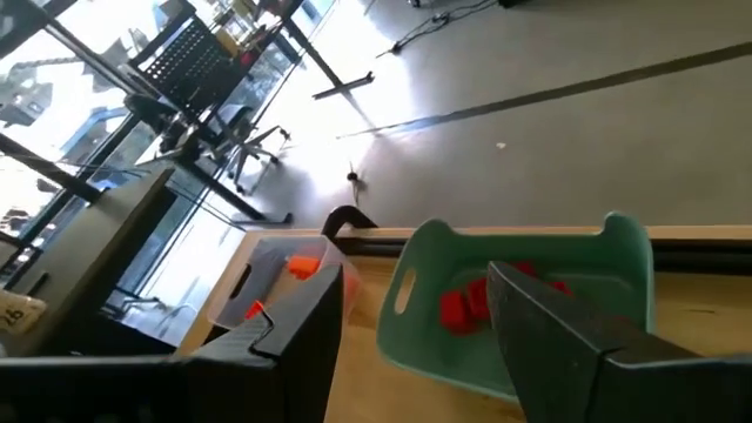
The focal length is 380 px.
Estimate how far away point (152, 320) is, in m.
2.76
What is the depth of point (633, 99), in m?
1.49
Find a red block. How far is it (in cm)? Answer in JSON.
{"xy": [458, 322], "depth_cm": 35.6}
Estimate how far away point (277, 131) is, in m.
3.51
